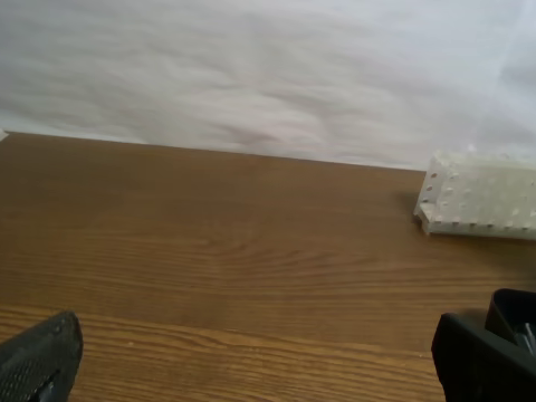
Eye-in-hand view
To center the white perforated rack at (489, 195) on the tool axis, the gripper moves 264 millimetres to the right and 115 millimetres down.
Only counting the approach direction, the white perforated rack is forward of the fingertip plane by 341 millimetres.
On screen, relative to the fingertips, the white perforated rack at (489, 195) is higher.
